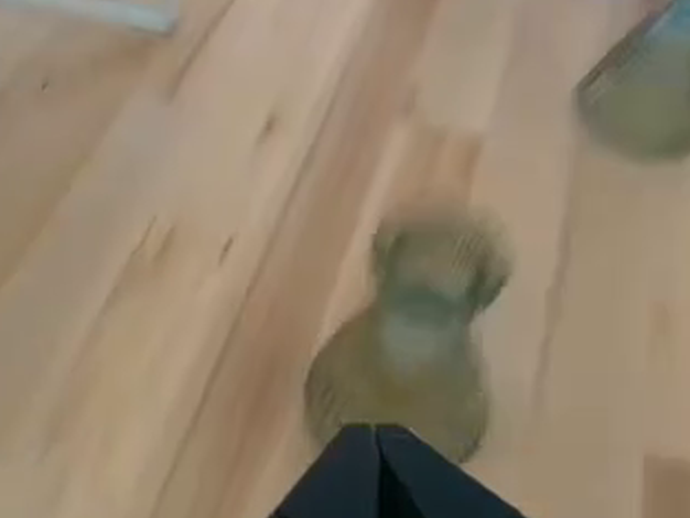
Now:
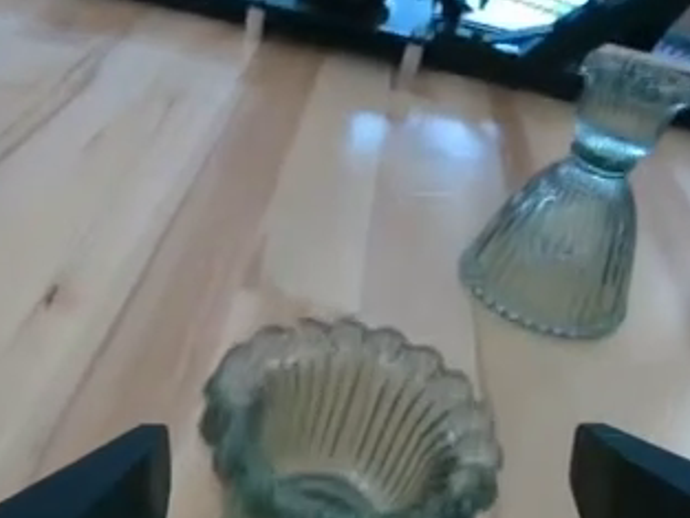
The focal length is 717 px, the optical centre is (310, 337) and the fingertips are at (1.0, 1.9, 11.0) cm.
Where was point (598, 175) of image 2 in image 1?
out of view
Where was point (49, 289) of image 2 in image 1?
[268, 121]
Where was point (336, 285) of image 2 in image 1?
[472, 111]
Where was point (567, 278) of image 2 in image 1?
[655, 111]
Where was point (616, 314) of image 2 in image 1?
out of view
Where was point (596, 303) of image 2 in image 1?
[678, 131]
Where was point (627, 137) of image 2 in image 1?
out of view
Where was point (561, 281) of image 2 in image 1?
[650, 113]
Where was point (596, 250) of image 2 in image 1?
[681, 89]
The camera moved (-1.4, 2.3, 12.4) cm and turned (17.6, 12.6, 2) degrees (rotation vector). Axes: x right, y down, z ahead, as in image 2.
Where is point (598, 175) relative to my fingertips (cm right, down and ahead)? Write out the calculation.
Same point in image 1: out of view, so can't triangulate
Depth ≈ 27.6 cm
Right of the camera = (x - centre x) × depth / focal length = (598 - 310) × 27.6 / 717 = 11.1 cm
Down from the camera = (y - centre y) × depth / focal length = (175 - 337) × 27.6 / 717 = -6.2 cm
From the fingertips = (right, down, depth) - fingertips = (11.1, -6.2, 27.6) - (1.0, 1.9, 11.0) = (10.1, -8.1, 16.6) cm
Between the fingers? no
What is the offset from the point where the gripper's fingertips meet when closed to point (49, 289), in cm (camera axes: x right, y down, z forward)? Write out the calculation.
Same point in image 1: (268, 121)
Lens distortion: small
Corrected for the turn = (268, 121) rotated by (-17.6, -12.6, -2) degrees = (106, 349)
Disparity in y = 349 - 289 = 60 px
Pixels from centre = 349 - 337 = 12 px
Depth = (focal length × move down - pixels from centre × move ahead) / disparity = (717 × 2.3 - 12 × 12.4) / 60 = (1649.1 - 148.8) / 60 = 1500.3 / 60 = 25.0 cm
Right of the camera = (x - centre x) × depth / focal length = (49 - 310) × 25.0 / 717 = -9.1 cm
Down from the camera = (y - centre y) × depth / focal length = (289 - 337) × 25.0 / 717 = -1.7 cm
From the fingertips = (right, down, depth) - fingertips = (-9.1, -1.7, 25.0) - (1.0, 1.9, 11.0) = (-10.1, -3.6, 14.0) cm
Between the fingers? no
